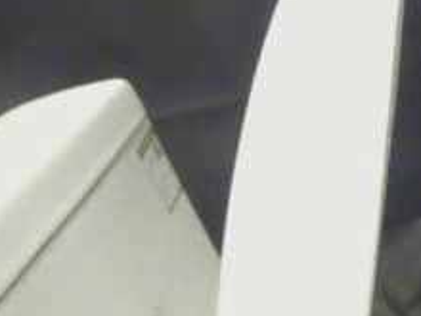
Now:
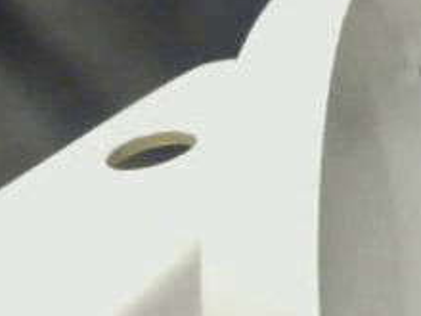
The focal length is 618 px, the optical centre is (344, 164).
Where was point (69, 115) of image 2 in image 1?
out of view
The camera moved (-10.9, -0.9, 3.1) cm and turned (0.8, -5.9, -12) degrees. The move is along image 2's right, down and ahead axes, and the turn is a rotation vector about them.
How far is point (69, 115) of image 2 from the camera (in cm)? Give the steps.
In image 1: out of view, so can't triangulate
Depth by eye ~ 98.1 cm
